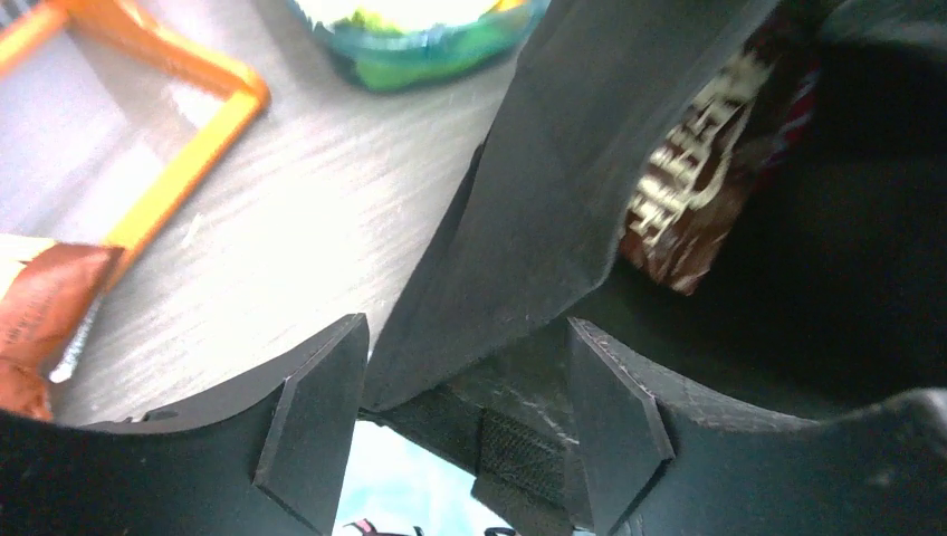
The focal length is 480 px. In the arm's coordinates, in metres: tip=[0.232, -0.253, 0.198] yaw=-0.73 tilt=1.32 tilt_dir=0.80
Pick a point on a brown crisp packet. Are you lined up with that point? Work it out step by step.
Brown crisp packet: pixel (54, 274)
Spot straight below the gripper: (425, 420)
Error right in the image ≈ -0.193 m
Error up in the image ≈ 0.054 m
Image right, in the arm's axes = (cos(yaw), sin(yaw)) = (cos(-0.73), sin(-0.73)) = (0.745, -0.667)
Image up, in the arm's axes = (-sin(yaw), cos(yaw)) = (0.667, 0.745)
Move = error right * image right + error up * image up = -0.193 * (0.745, -0.667) + 0.054 * (0.667, 0.745) = (-0.108, 0.169) m
Target = tip + move = (0.232, -0.253) + (-0.108, 0.169) = (0.124, -0.084) m
Distance to move = sqrt((-0.108)^2 + 0.169^2) = 0.201 m
Lined up (within 0.02 m)? 0.201 >= 0.02, so no
